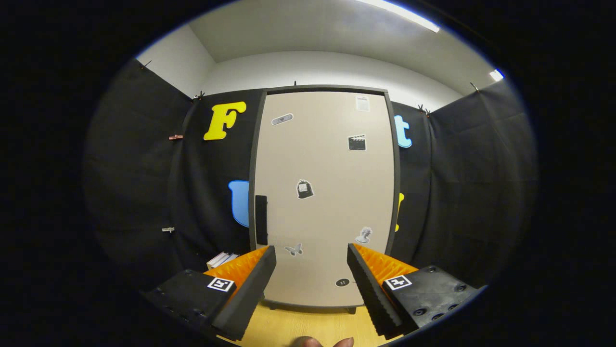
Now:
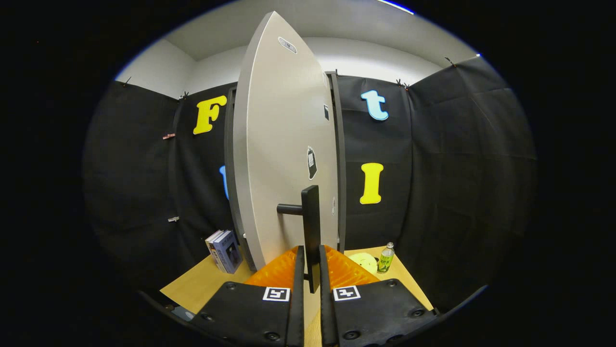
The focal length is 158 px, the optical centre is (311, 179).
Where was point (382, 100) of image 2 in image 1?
[406, 126]
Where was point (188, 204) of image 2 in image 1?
[187, 216]
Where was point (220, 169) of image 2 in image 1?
[229, 184]
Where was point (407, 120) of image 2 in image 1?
[428, 149]
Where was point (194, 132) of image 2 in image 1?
[205, 137]
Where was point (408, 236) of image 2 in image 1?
[420, 263]
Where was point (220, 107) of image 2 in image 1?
[238, 113]
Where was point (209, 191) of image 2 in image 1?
[213, 205]
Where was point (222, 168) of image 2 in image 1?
[234, 183]
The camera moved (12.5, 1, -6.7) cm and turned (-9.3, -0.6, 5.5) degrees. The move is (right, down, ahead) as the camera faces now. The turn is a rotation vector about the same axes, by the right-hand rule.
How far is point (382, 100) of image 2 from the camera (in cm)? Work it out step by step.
Match in image 1: (406, 126)
Lens distortion: too large to triangulate
Depth ≈ 88.1 cm
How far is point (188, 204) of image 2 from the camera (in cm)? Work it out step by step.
Match in image 1: (187, 216)
Lens distortion: too large to triangulate
Depth ≈ 85.8 cm
